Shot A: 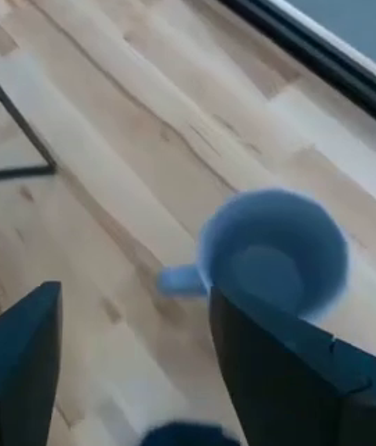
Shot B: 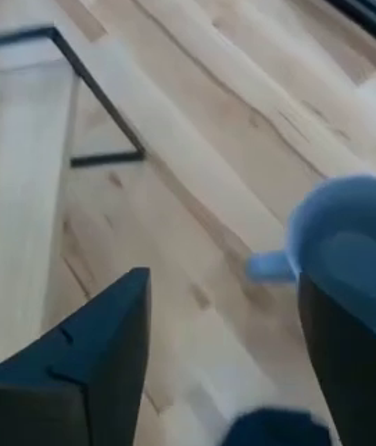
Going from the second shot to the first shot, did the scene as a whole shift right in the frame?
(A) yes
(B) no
(B)
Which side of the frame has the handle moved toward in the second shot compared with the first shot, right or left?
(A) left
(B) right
(B)
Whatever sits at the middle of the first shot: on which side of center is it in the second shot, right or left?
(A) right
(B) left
(A)
